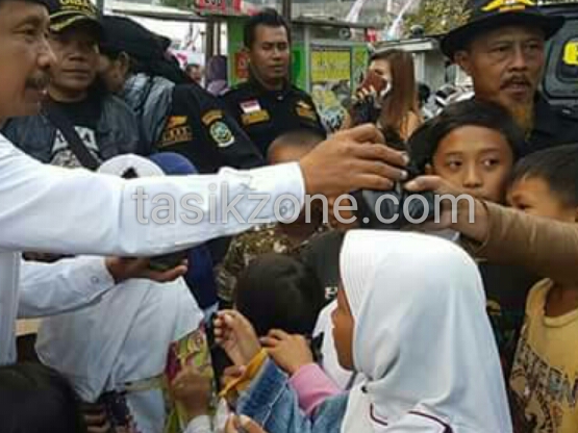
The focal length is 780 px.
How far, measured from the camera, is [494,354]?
154cm

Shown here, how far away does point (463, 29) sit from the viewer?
3.00 metres

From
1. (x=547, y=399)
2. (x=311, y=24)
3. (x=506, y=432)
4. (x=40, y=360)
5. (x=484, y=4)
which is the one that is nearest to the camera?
(x=506, y=432)

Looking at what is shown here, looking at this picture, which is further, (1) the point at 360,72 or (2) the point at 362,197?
(1) the point at 360,72

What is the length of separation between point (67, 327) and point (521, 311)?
1372 mm

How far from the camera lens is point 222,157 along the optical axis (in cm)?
395

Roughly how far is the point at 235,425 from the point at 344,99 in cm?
958

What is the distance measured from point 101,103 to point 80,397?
1.78m

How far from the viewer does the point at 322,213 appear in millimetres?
2303

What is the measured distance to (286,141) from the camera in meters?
3.47

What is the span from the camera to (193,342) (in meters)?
2.33

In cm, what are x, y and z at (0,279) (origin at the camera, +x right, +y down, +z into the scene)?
(-67, 15, 180)

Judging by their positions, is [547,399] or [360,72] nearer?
[547,399]

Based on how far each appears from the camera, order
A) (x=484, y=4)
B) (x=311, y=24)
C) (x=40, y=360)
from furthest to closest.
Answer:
(x=311, y=24) > (x=484, y=4) > (x=40, y=360)

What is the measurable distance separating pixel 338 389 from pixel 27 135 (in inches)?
73.7

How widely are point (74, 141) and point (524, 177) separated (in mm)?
1867

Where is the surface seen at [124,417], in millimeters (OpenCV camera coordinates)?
(-482, 590, 2283)

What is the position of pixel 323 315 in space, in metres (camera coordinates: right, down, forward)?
(0.10, 0.29, 2.31)

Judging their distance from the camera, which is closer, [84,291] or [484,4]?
[84,291]

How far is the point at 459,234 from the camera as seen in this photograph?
1.76 meters

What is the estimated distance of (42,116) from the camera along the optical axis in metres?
3.21

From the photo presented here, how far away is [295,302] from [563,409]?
770 mm

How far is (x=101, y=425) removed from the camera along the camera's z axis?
2275 mm
